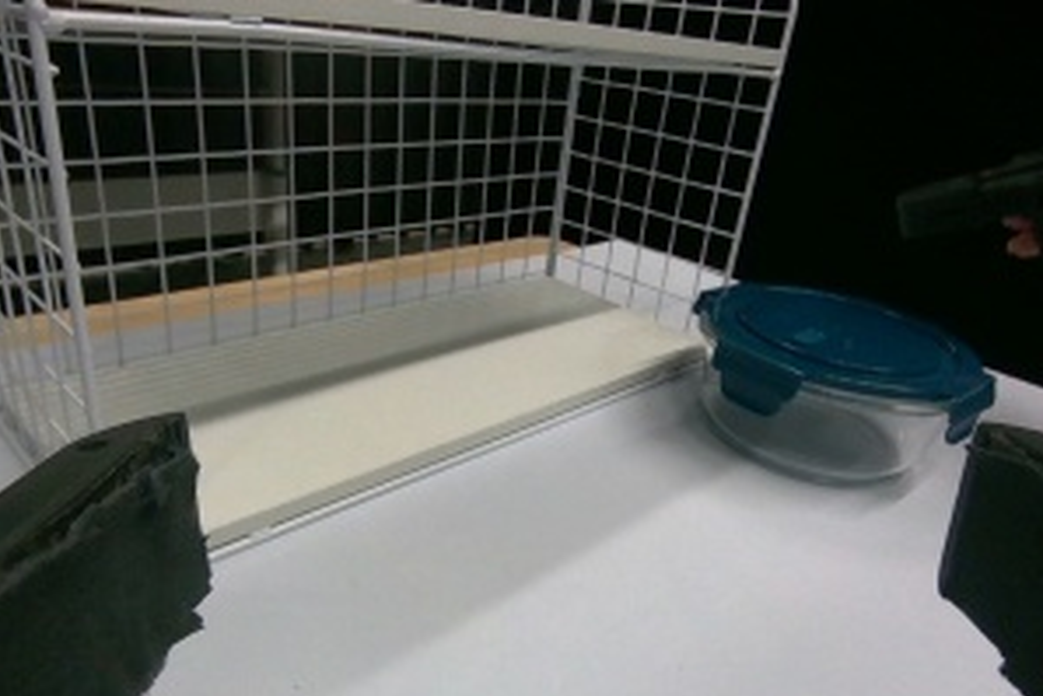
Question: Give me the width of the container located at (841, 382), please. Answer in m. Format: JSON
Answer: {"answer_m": 0.138}

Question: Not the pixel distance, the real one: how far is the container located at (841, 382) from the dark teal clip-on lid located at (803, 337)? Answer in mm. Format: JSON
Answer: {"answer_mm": 46}

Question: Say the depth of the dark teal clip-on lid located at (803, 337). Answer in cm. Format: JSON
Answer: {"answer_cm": 39.5}

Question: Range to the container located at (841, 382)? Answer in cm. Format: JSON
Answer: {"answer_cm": 35.8}

